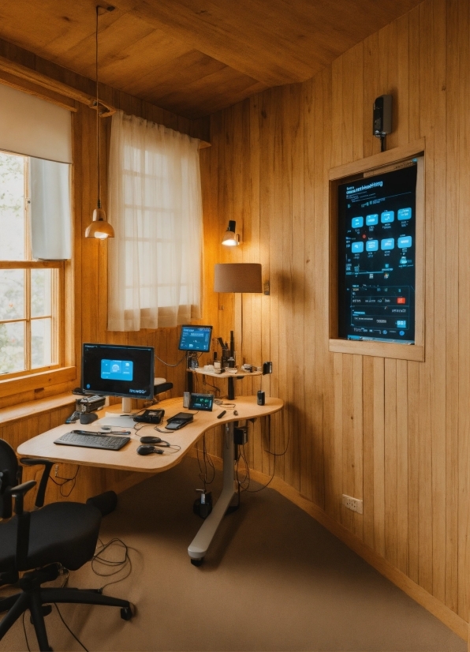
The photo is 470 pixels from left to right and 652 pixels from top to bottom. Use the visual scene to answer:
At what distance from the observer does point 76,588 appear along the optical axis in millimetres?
2242

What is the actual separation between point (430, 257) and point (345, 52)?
1.42 m

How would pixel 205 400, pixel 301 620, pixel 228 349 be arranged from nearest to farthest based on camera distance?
pixel 301 620, pixel 205 400, pixel 228 349

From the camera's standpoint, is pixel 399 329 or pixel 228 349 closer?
pixel 399 329

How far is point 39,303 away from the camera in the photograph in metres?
3.09

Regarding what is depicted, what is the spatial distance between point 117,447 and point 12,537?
1.98 feet

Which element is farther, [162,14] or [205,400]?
[205,400]

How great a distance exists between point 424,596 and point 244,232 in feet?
8.86

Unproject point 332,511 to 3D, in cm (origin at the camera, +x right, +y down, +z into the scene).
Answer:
(64, 122, 296)

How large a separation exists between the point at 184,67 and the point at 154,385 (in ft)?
7.25

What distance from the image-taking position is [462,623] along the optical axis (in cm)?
211

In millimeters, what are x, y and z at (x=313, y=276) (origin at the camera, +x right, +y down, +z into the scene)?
(534, -336, 3061)

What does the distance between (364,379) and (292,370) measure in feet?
2.24

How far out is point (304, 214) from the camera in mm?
3109

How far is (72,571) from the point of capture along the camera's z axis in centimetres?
252

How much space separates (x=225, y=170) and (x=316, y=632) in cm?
329

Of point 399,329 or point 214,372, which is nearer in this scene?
point 399,329

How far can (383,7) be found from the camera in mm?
2301

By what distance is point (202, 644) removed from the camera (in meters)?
2.03

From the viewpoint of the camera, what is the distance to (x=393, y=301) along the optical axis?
99.7 inches

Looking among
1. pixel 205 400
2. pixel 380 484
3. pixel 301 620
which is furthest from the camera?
pixel 205 400

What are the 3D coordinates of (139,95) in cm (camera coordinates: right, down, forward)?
(-74, -179, 350)

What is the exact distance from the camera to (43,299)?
3125 mm
